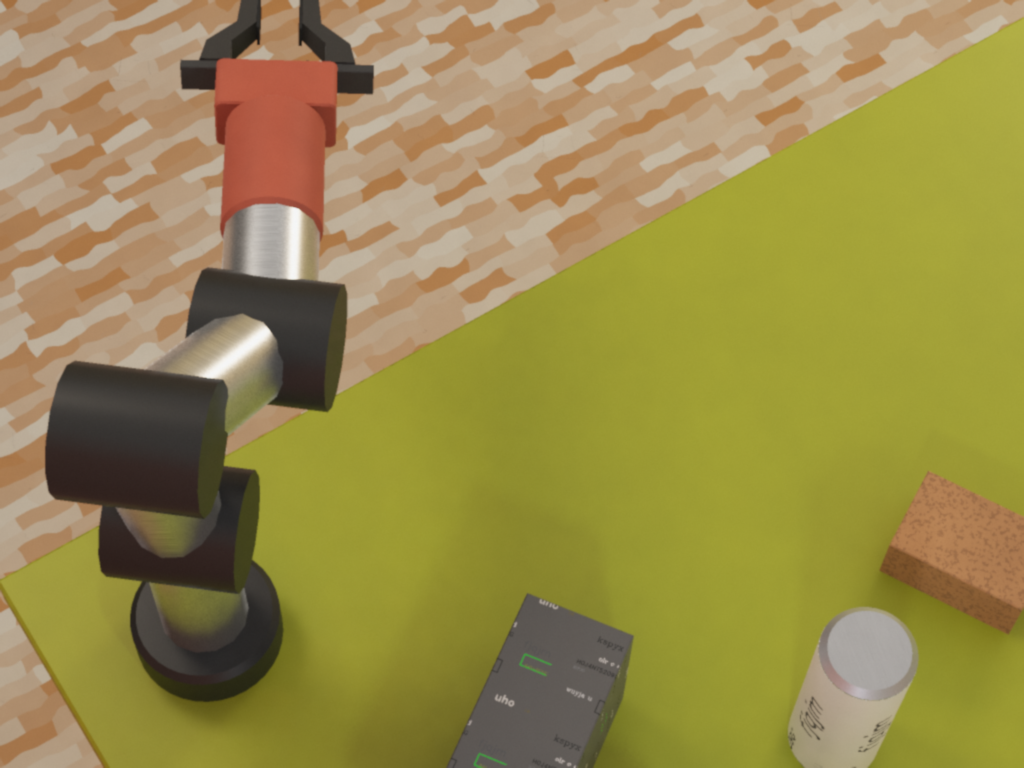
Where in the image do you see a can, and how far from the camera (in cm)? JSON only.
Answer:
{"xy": [852, 689], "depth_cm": 113.1}

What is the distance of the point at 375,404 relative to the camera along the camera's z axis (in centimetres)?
136.1

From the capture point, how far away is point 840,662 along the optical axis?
44.75 inches

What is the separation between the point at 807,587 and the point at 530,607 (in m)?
0.20

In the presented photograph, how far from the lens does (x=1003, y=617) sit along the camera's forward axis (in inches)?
50.27

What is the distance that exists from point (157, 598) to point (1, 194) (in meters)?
1.19

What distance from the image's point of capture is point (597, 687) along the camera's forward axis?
1168 millimetres

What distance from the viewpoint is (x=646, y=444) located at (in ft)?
4.43

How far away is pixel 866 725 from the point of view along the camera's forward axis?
1.16 m

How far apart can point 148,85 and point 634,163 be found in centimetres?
53.9

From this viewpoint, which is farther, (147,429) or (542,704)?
(542,704)

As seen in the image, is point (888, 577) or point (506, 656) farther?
point (888, 577)

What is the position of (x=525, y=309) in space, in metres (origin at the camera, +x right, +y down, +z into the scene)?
(0.009, -0.048, 1.397)

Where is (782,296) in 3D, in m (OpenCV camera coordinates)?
(0.177, -0.057, 1.406)

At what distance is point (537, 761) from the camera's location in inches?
45.16

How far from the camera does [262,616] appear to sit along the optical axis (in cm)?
125.0

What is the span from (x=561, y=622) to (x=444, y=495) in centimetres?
17.1

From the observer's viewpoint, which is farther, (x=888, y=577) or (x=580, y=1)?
(x=580, y=1)
